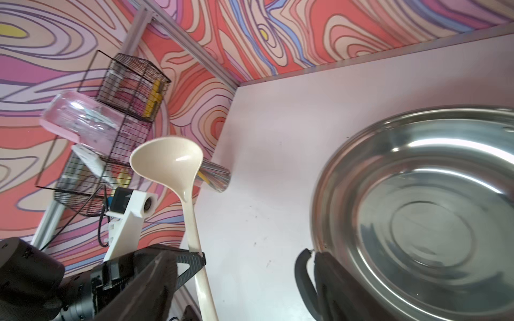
[request] As viewed from the wrist camera, by how much is the black side handle at (304, 283) above or below the gripper's line?
[reply] 16.5 cm down
[request] What is the depth gap between the gripper fingertips and the black side handle at (304, 283), along the approach direction only?
[reply] 8.9 cm
[request] How much approach distance remains between the fingertips and the spoon at (166, 159)?
[reply] 16.4 cm
